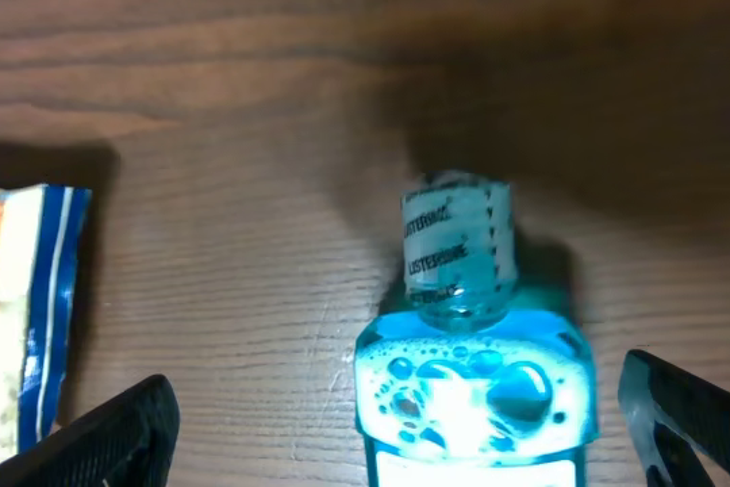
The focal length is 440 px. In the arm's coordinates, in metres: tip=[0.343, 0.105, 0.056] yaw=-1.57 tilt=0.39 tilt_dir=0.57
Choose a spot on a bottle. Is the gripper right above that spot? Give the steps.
Bottle: pixel (476, 369)
Going straight down, the gripper lands at: (403, 361)
Offset right in the image ~ 0.019 m
Offset up in the image ~ 0.000 m
Image right, in the arm's axes = (cos(yaw), sin(yaw)) = (cos(-1.57), sin(-1.57)) = (0.001, -1.000)
Image up, in the arm's axes = (-sin(yaw), cos(yaw)) = (1.000, 0.001)
Move = offset right * image right + offset up * image up = 0.019 * (0.001, -1.000) + 0.000 * (1.000, 0.001) = (0.000, -0.019) m
Target = tip + move = (0.343, 0.105) + (0.000, -0.019) = (0.343, 0.086) m
Distance to move = sqrt(0.000**2 + (-0.019)**2) = 0.019 m
Lined up (within 0.02 m)? 0.019 < 0.02, so yes
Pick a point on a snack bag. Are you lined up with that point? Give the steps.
Snack bag: pixel (16, 225)
Going straight down, the gripper lands at: (403, 361)
Offset right in the image ~ -0.135 m
Offset up in the image ~ 0.034 m
Image right, in the arm's axes = (cos(yaw), sin(yaw)) = (cos(-1.57), sin(-1.57)) = (0.001, -1.000)
Image up, in the arm's axes = (-sin(yaw), cos(yaw)) = (1.000, 0.001)
Move = offset right * image right + offset up * image up = -0.135 * (0.001, -1.000) + 0.034 * (1.000, 0.001) = (0.034, 0.135) m
Target = tip + move = (0.343, 0.105) + (0.034, 0.135) = (0.377, 0.240) m
Distance to move = sqrt(0.034**2 + 0.135**2) = 0.139 m
Lined up (within 0.02 m)? 0.139 >= 0.02, so no
